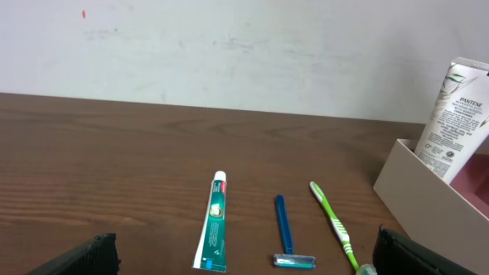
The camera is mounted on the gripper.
**How far does the TCP still need to travel forward to reach the level of the tube seen at (467, 113) in cm? Answer in JSON.**
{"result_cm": 21.5}

**Left/right offset of the tube seen at (467, 113) with respect to the end effector in cm? Answer in JSON. Positive means right.**
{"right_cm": 25.4}

